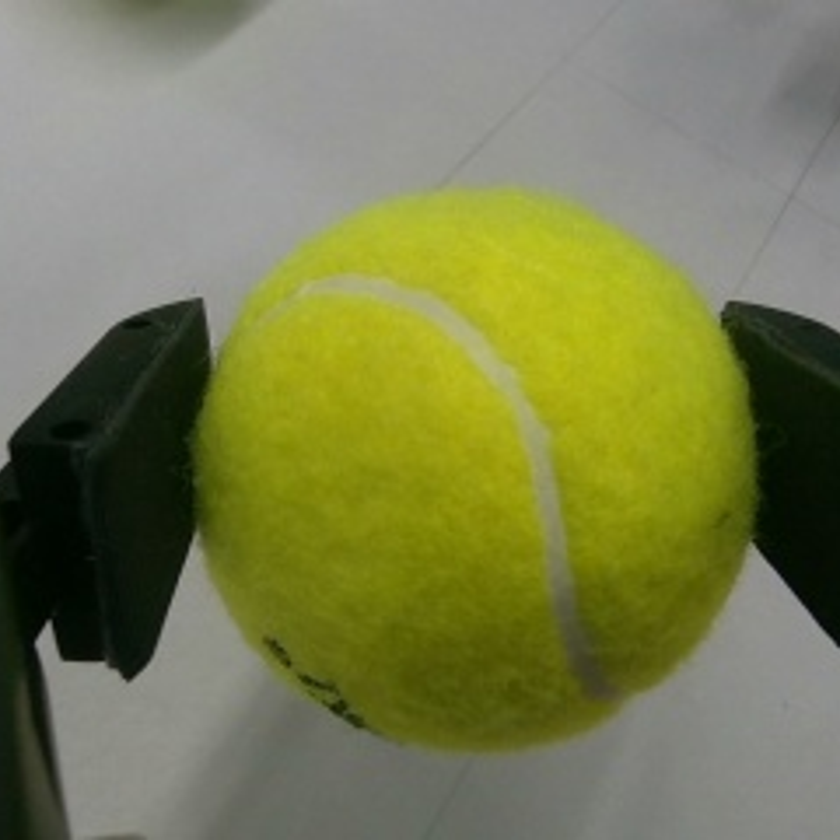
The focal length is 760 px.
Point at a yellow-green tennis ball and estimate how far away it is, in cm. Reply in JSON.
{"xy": [477, 495], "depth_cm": 7.6}
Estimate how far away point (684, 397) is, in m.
0.082
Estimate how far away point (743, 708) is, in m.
0.173
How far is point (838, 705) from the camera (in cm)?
17.7
